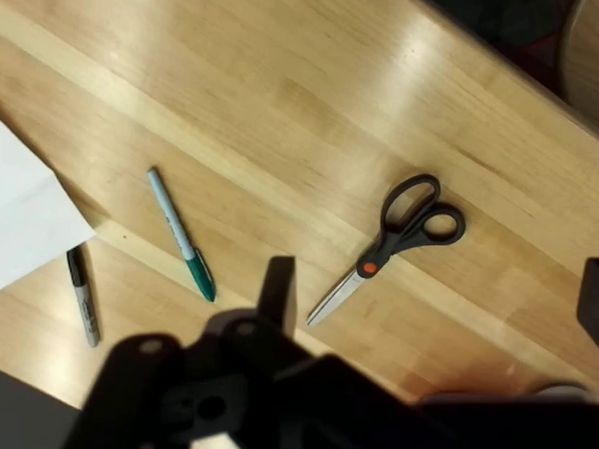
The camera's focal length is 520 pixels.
**Question:** Looking at this photo, what's the depth of the black marker at <84, 301>? Roughly is fine.
**Answer:** 0.54 m.

**Question:** Give an estimate of the distance between the black marker at <84, 301> and the green marker at <181, 233>. Roughly is fine.
**Answer:** 0.14 m.

**Question:** How far is the point at <484, 295> from the point at <100, 432>? Roughly is fine.
**Answer:** 0.42 m.

**Question:** What depth does the camera see the green marker at <181, 233> at? Roughly is fine.
**Answer:** 0.48 m.

**Question:** How far are the point at <205, 344> and the point at <29, 321> from each other? Roughly is fine.
**Answer:** 0.54 m.

**Question:** Report the depth value at the point at <123, 196>. Roughly is fine.
**Answer:** 0.48 m.

**Question:** Given 0.3 m, is the point at <205, 344> nearer the camera than that?
**Answer:** Yes.

**Question:** how far past the point at <246, 91> is the point at <29, 321>, depth-wise
Roughly is fine.
**Answer:** 0.18 m.

